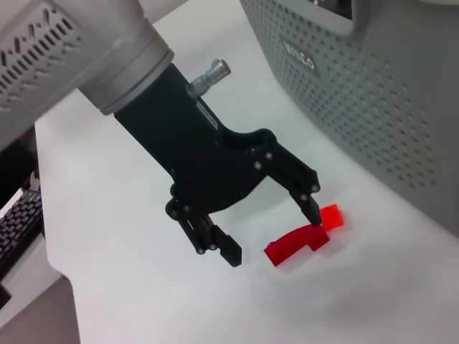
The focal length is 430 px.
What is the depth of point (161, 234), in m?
0.412
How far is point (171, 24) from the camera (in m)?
0.701
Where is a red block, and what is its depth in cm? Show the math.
Pixel: (332, 220)
Edges: (327, 206), (334, 227)
Size in pixels = sqrt((334 - 327)**2 + (227 - 206)**2) = 22 px
Physical size ~ 1.7 cm
Depth = focal length * physical size / size in pixels = 430 * 1.7 / 22 = 33.2 cm
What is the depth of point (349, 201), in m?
0.346
